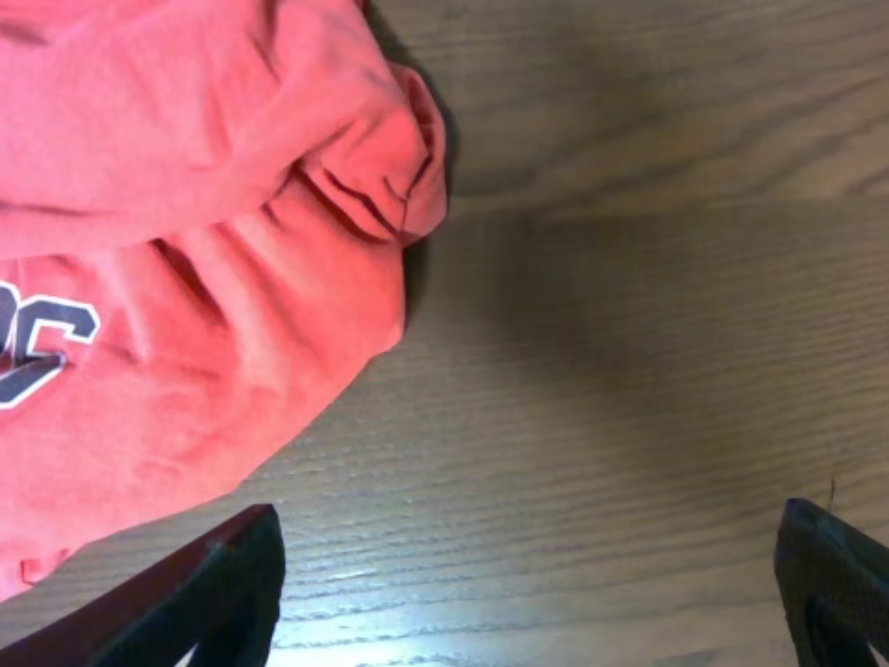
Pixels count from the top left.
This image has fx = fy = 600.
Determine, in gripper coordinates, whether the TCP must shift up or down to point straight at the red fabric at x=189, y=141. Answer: up
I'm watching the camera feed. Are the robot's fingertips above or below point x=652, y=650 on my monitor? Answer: above
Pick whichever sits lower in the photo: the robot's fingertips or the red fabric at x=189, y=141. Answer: the robot's fingertips
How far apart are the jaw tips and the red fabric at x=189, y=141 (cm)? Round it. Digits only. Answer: 23
